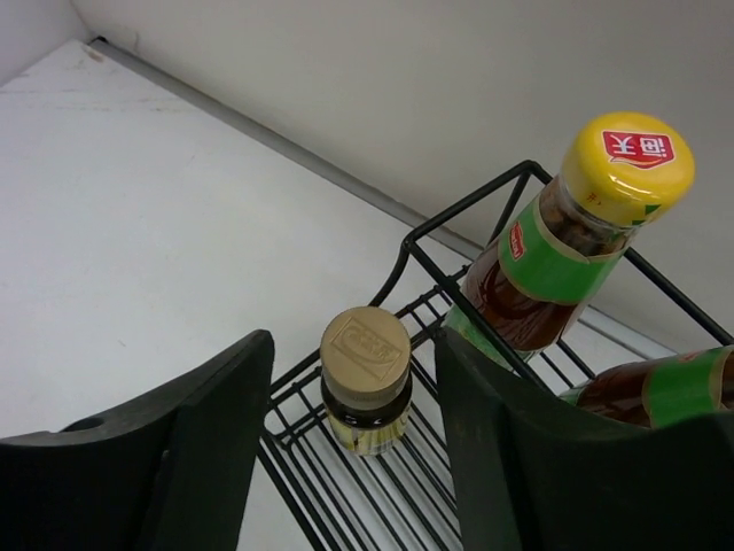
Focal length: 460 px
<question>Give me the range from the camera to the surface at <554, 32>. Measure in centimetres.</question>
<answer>approx. 29.0 cm</answer>
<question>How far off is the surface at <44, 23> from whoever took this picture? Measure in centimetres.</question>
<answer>approx. 59.5 cm</answer>
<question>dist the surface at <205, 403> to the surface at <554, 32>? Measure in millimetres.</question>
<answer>approx. 311 mm</answer>
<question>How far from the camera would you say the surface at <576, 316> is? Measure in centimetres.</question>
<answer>approx. 18.8 cm</answer>
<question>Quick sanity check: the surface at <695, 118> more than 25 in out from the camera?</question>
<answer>no</answer>
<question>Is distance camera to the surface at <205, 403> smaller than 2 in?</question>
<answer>no</answer>
